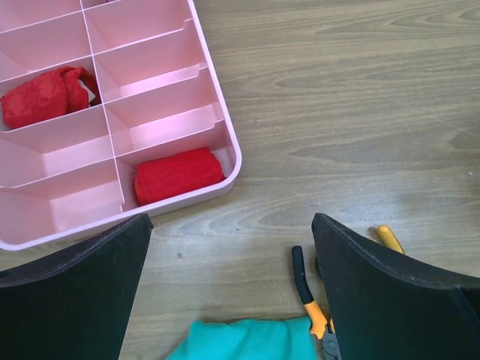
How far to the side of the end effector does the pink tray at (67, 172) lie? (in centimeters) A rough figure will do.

That's 17 cm to the left.

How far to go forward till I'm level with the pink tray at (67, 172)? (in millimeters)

111 mm more.

